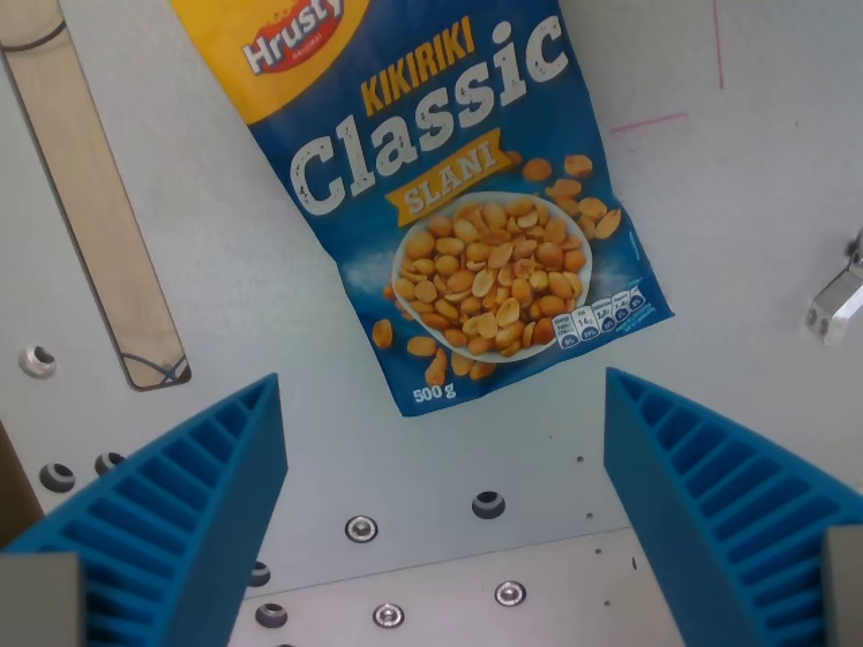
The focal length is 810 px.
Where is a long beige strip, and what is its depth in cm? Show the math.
Pixel: (95, 202)
Edge pixels: (60, 202), (122, 180)
Apparent span = sqrt((122 - 60)^2 + (202 - 180)^2) = 66 px
True span ≈ 3.1 cm
Distance from the camera = focal length * true span / apparent span = 810 * 3.1 / 66 = 38.0 cm
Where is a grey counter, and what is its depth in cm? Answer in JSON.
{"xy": [742, 229], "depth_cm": 38.5}
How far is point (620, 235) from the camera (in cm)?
35.1
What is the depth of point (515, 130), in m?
0.324
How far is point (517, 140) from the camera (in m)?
0.325
